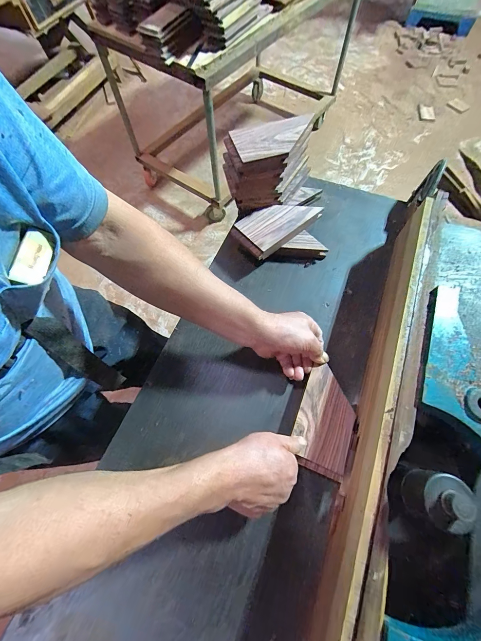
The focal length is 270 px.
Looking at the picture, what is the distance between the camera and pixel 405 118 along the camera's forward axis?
2.001 meters

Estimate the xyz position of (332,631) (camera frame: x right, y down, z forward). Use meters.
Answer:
(0.083, 0.281, 0.247)

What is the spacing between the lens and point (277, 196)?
1.629ft

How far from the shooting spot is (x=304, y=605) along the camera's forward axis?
0.318 meters

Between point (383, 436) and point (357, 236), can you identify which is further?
point (357, 236)

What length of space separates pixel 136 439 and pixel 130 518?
165mm

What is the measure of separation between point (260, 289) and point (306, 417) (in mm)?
230

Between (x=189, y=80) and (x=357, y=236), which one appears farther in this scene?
(x=189, y=80)

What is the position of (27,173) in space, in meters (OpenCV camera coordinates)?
(-0.172, -0.119, 0.221)

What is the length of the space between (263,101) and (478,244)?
2245mm

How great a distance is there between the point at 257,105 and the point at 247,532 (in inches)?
103.15

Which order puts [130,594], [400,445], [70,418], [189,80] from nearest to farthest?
[400,445] < [130,594] < [70,418] < [189,80]

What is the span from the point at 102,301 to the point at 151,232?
32.5 cm

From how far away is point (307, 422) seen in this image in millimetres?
383

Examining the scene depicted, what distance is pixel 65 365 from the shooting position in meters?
0.374

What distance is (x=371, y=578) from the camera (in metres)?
0.253

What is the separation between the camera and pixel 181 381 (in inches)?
17.50

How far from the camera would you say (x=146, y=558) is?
342 millimetres

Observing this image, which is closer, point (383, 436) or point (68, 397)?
point (383, 436)

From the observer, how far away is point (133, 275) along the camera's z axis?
13.05 inches

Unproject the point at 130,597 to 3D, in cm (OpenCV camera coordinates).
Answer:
(-13.2, 33.4, 33.0)

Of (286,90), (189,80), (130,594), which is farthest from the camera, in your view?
(286,90)

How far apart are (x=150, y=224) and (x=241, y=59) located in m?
1.220
